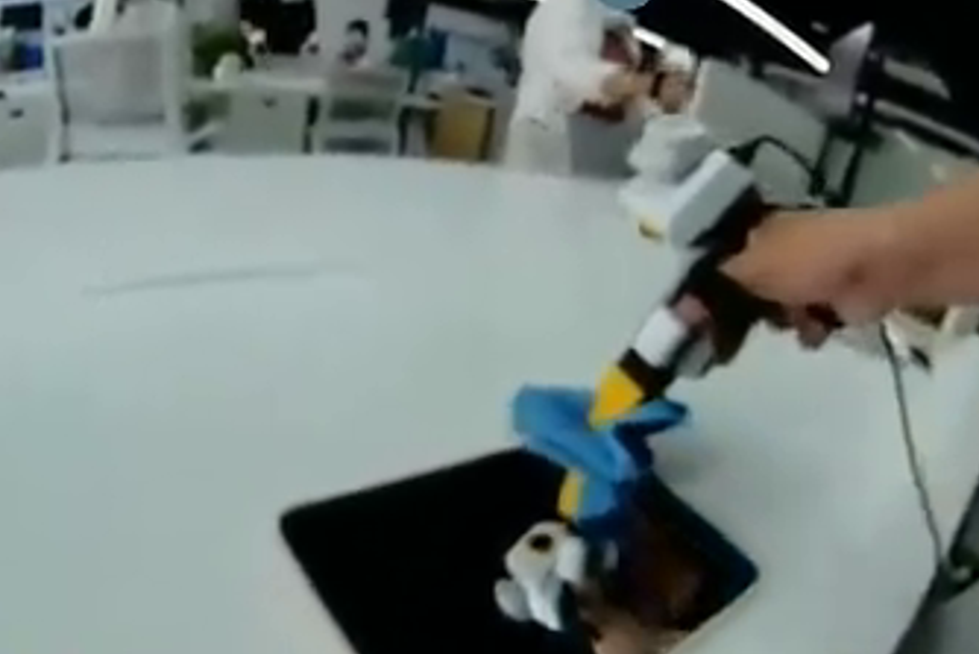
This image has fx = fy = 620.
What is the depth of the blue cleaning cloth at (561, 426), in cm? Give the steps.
Real span: about 9.9 cm
Edges: (513, 398), (642, 474)
Apparent span = sqrt((642 - 513)^2 + (474 - 398)^2) = 150 px
Distance = focal length * real span / apparent span = 620 * 9.9 / 150 = 40.9 cm
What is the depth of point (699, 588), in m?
0.31
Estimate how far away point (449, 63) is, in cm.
429.0
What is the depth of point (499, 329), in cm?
56.3
